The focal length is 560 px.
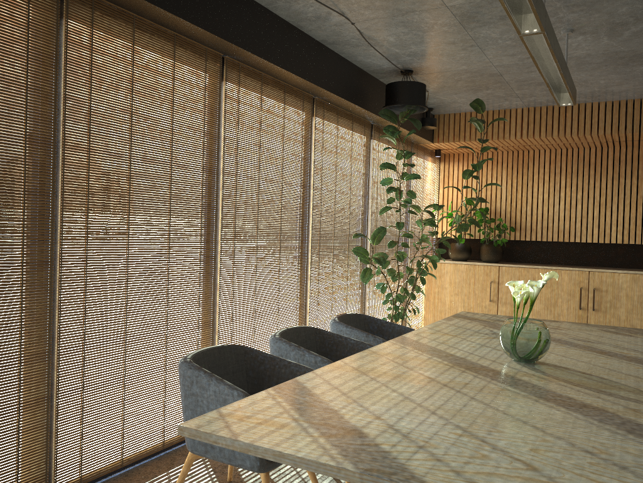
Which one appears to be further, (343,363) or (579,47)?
(579,47)

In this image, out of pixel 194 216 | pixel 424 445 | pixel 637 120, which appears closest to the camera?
pixel 424 445

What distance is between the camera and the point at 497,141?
8.05 metres

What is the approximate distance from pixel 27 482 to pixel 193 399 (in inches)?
43.4

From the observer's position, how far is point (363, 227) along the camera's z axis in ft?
23.4

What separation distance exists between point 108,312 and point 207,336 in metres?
1.02

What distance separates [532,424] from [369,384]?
0.78 metres

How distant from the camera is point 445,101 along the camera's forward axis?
24.9ft

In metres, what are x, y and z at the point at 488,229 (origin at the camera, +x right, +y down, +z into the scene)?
(2.59, -0.19, 8.63)

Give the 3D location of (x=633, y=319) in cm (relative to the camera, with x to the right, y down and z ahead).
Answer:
(426, 107, 759)

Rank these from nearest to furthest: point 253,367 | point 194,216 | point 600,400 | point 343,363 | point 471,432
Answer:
1. point 471,432
2. point 600,400
3. point 343,363
4. point 253,367
5. point 194,216

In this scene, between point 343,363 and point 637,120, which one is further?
point 637,120

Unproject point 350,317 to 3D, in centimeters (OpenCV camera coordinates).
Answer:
(26, 68, 499)

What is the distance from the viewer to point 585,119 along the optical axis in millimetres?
7612

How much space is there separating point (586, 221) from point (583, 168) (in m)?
0.83

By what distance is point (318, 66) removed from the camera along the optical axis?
17.6ft

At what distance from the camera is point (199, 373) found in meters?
3.01

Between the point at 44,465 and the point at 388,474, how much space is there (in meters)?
2.46

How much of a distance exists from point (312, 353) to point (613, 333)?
8.30 feet

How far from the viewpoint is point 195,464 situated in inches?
155

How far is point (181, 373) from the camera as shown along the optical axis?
3.09m

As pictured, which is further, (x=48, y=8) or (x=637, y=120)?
(x=637, y=120)

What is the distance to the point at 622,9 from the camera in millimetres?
4391
